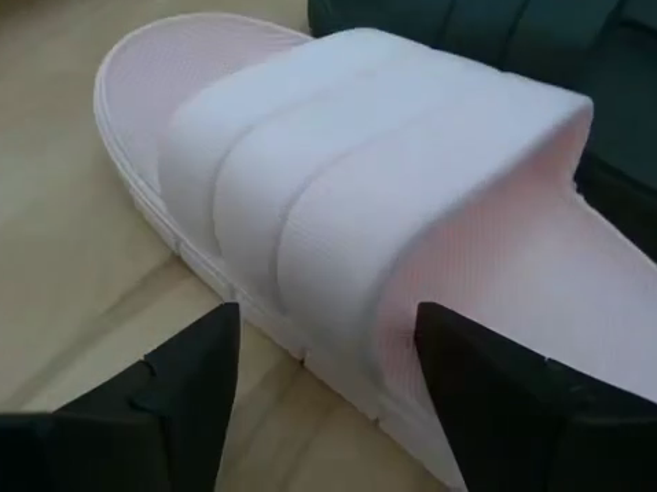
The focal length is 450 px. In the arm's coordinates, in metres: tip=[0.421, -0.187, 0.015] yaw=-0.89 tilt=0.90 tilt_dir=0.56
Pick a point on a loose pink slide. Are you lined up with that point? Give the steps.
Loose pink slide: pixel (399, 231)
Going straight down, the gripper lands at: (333, 326)
Error right in the picture ≈ 0.006 m
Error up in the picture ≈ 0.007 m
Picture right, in the arm's axes = (cos(yaw), sin(yaw)) = (cos(-0.89), sin(-0.89)) = (0.629, -0.777)
Picture up, in the arm's axes = (-sin(yaw), cos(yaw)) = (0.777, 0.629)
Move = error right × picture right + error up × picture up = 0.006 × (0.629, -0.777) + 0.007 × (0.777, 0.629) = (0.009, 0.000) m
Goal = tip + move = (0.421, -0.187) + (0.009, 0.000) = (0.430, -0.187) m
Length of the move = √(0.009² + 0.000²) = 0.009 m
Lined up (within 0.02 m)? 0.009 < 0.02, so yes
